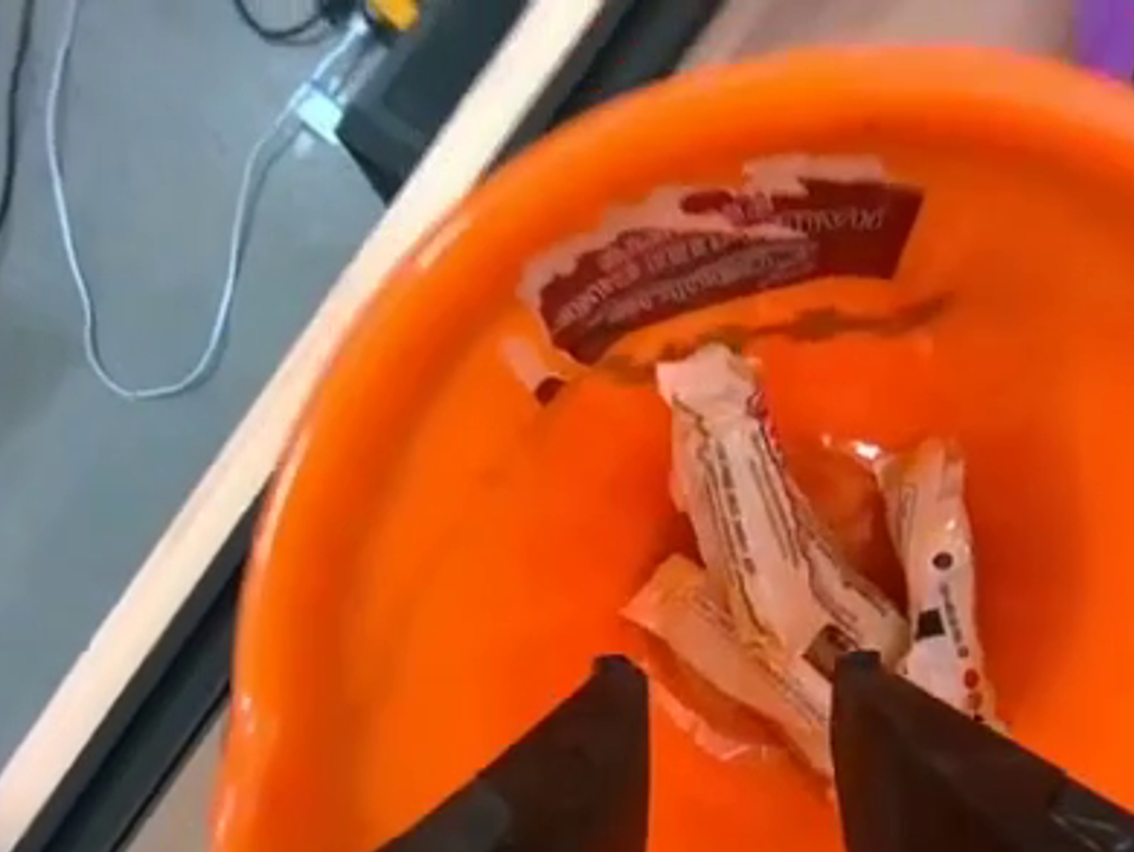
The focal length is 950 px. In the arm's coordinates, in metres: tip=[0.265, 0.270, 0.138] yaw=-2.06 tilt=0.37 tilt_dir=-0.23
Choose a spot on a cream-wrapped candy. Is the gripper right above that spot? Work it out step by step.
Cream-wrapped candy: pixel (760, 678)
Going straight down, the gripper lands at: (748, 617)
Gap right in the image ≈ 0.003 m
Gap up in the image ≈ -0.014 m
Image right, in the arm's axes = (cos(yaw), sin(yaw)) = (cos(-2.06), sin(-2.06)) = (-0.470, -0.883)
Image up, in the arm's axes = (-sin(yaw), cos(yaw)) = (0.883, -0.470)
Move = gap right × image right + gap up × image up = 0.003 × (-0.470, -0.883) + (-0.014) × (0.883, -0.470) = (-0.014, 0.004) m
Goal = tip + move = (0.265, 0.270) + (-0.014, 0.004) = (0.251, 0.274) m
Distance to move = √((-0.014)² + 0.004²) = 0.015 m
Lined up (within 0.02 m)? 0.015 < 0.02, so yes
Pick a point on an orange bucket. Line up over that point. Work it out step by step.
Orange bucket: pixel (1019, 271)
Going straight down, the gripper lands at: (748, 617)
Gap right in the image ≈ 0.044 m
Gap up in the image ≈ 0.062 m
Image right, in the arm's axes = (cos(yaw), sin(yaw)) = (cos(-2.06), sin(-2.06)) = (-0.470, -0.883)
Image up, in the arm's axes = (-sin(yaw), cos(yaw)) = (0.883, -0.470)
Move = gap right × image right + gap up × image up = 0.044 × (-0.470, -0.883) + 0.062 × (0.883, -0.470) = (0.034, -0.068) m
Goal = tip + move = (0.265, 0.270) + (0.034, -0.068) = (0.299, 0.202) m
Distance to move = √(0.034² + (-0.068)²) = 0.076 m
Lined up to begin with (within 0.02 m)? 0.076 ≥ 0.02, so no
